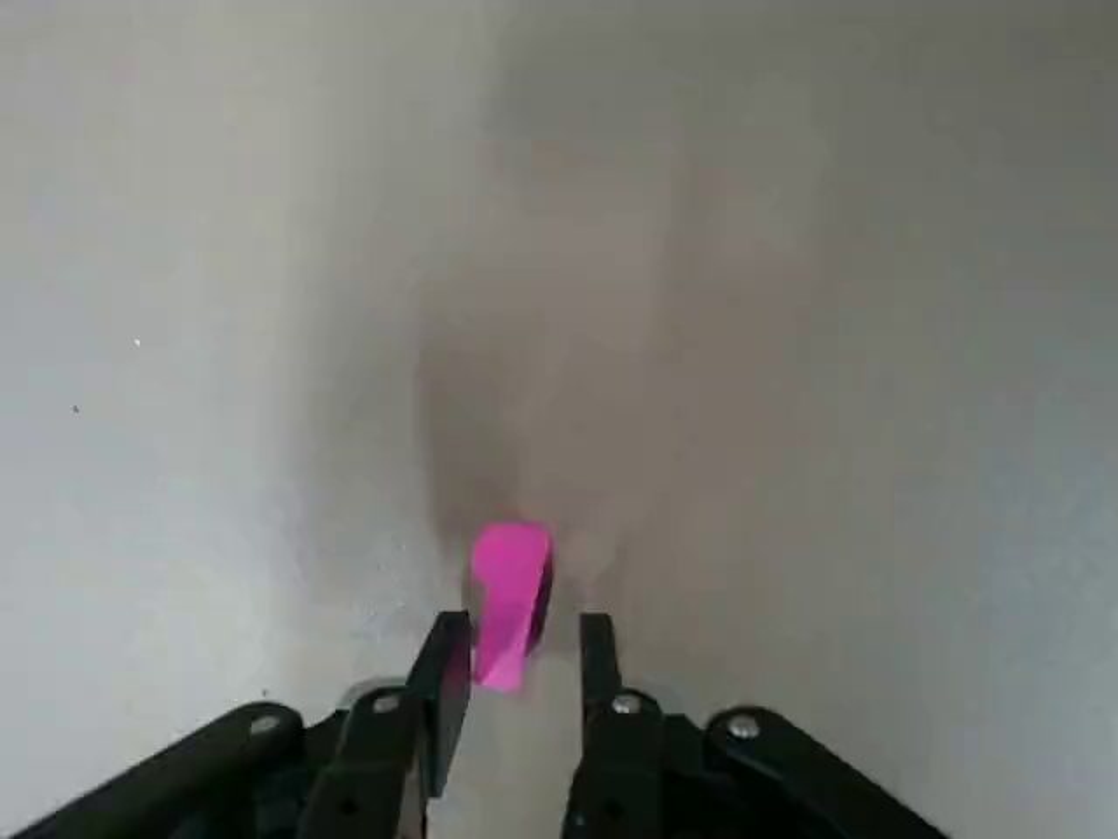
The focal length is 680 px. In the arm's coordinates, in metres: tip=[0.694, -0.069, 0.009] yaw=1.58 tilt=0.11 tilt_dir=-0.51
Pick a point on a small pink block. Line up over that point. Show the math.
Small pink block: pixel (510, 560)
Where the gripper would land: (526, 648)
Gap right in the picture ≈ -0.003 m
Gap up in the picture ≈ 0.021 m
Picture right, in the arm's axes = (cos(yaw), sin(yaw)) = (cos(1.58), sin(1.58)) = (-0.009, 1.000)
Picture up, in the arm's axes = (-sin(yaw), cos(yaw)) = (-1.000, -0.009)
Move = gap right × picture right + gap up × picture up = -0.003 × (-0.009, 1.000) + 0.021 × (-1.000, -0.009) = (-0.021, -0.003) m
Goal = tip + move = (0.694, -0.069) + (-0.021, -0.003) = (0.673, -0.072) m
Length of the move = √((-0.021)² + (-0.003)²) = 0.021 m
Lined up before the move (within 0.02 m)? 0.021 ≥ 0.02, so no
